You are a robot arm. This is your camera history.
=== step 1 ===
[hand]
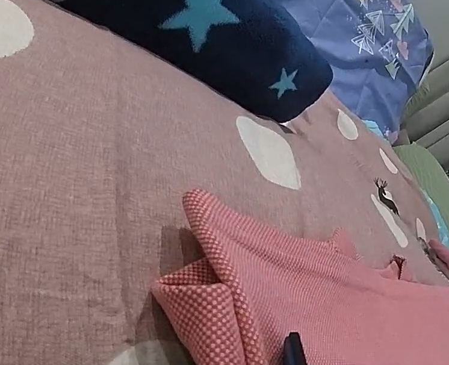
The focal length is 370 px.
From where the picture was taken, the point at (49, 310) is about 8.0 cm away.
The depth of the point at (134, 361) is 8.8 cm.
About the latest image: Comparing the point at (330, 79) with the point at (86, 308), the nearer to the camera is the point at (86, 308).
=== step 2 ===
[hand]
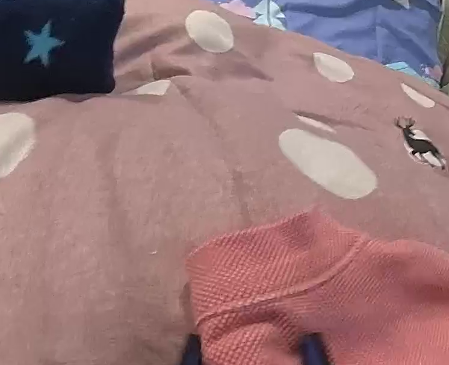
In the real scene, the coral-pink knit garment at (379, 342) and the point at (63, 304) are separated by 10.8 cm, point to point.
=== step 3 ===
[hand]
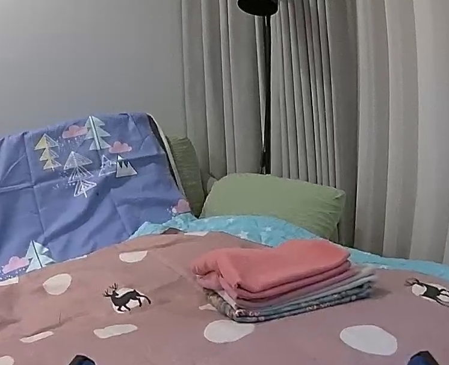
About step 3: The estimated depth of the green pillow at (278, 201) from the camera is 109.4 cm.
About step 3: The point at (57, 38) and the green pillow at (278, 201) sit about 110.7 cm from each other.
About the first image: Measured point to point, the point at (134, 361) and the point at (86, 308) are 1.9 cm apart.
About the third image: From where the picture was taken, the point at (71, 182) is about 116.9 cm away.
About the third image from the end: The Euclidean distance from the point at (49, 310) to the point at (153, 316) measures 3.3 cm.
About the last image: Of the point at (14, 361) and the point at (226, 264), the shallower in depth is the point at (14, 361).
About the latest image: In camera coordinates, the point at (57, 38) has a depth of 132.8 cm.
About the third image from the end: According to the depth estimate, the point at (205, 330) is 9.4 cm from the camera.
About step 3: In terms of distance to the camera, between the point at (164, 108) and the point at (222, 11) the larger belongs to the point at (164, 108).
